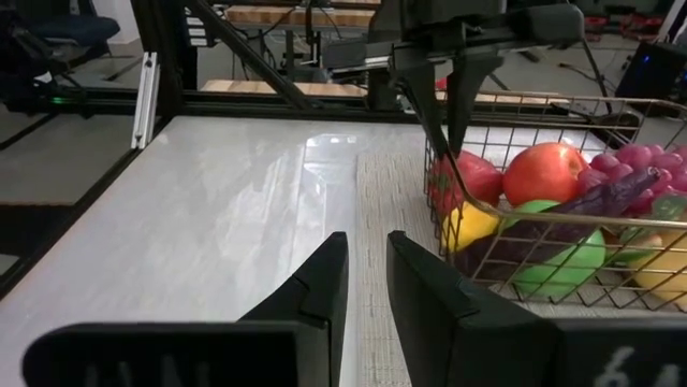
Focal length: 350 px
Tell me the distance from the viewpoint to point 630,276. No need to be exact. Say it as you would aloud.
Thirty centimetres.

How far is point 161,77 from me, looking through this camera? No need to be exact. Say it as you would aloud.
Fifty-five centimetres.

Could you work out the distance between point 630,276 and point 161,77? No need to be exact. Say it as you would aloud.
Sixty-four centimetres.

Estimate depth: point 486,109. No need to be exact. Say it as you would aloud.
Sixty-three centimetres.

